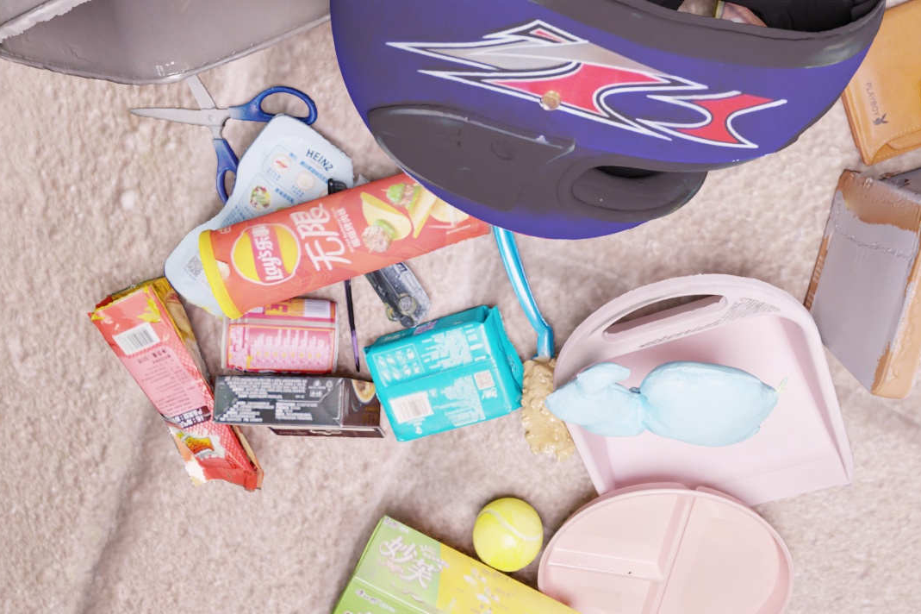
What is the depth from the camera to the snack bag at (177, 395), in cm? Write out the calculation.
Edge pixels: (125, 289), (253, 490)
True size parallel to the image plane ≈ 21.9 cm
Size in pixels = √((253 − 125)² + (490 − 289)²) = 238 px
Focal length ≈ 790 px
Distance from the camera = focal length × true size / size in pixels = 790 × 21.9 / 238 = 72.7 cm
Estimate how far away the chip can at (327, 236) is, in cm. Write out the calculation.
Edge pixels: (221, 312), (486, 223)
True size parallel to the image plane ≈ 22.0 cm
Size in pixels = √((486 − 221)² + (312 − 223)²) = 280 px
Distance from the camera = focal length × true size / size in pixels = 790 × 22.0 / 280 = 62.1 cm
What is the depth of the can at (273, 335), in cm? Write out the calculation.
Edge pixels: (222, 335), (338, 336)
True size parallel to the image plane ≈ 10.0 cm
Size in pixels = √((338 − 222)² + (336 − 335)²) = 116 px
Distance from the camera = focal length × true size / size in pixels = 790 × 10.0 / 116 = 68.1 cm
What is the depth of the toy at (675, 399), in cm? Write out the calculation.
Edge pixels: (555, 389), (772, 411)
True size parallel to the image plane ≈ 15.8 cm
Size in pixels = √((772 − 555)² + (411 − 389)²) = 218 px
Distance from the camera = focal length × true size / size in pixels = 790 × 15.8 / 218 = 57.3 cm
